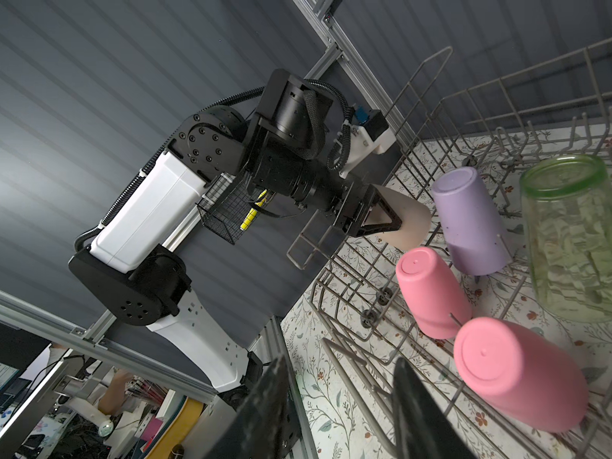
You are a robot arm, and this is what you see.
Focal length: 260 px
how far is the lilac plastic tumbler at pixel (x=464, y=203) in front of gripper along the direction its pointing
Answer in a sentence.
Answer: Projected onto the approach axis, the distance from the fingertips to the lilac plastic tumbler at pixel (x=464, y=203) comes to 23.7 centimeters.
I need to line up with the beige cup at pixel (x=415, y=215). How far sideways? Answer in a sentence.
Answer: The lateral move that lines the hand up with the beige cup at pixel (x=415, y=215) is 10.4 centimeters right.
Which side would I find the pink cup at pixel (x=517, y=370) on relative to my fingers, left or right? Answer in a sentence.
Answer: To reach the pink cup at pixel (x=517, y=370), the hand has to go right.
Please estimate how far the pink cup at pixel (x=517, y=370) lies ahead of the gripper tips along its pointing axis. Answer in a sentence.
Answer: Depth-wise, along the approach, the pink cup at pixel (x=517, y=370) lies in front of the fingers by 6.6 centimeters.
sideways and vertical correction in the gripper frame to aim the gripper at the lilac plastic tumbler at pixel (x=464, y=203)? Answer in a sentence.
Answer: Aligning the claw with the lilac plastic tumbler at pixel (x=464, y=203) in the gripper's frame takes 15.0 centimeters right and 3.2 centimeters down.
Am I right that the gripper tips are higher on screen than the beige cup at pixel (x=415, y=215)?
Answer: No.
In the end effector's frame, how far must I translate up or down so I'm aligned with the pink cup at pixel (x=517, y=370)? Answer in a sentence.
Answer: The up/down move of the end effector in its own frame that lines it up with the pink cup at pixel (x=517, y=370) is 8.9 centimeters down.
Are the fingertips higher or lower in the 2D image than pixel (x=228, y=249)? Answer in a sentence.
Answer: The fingertips are lower in the 2D image.
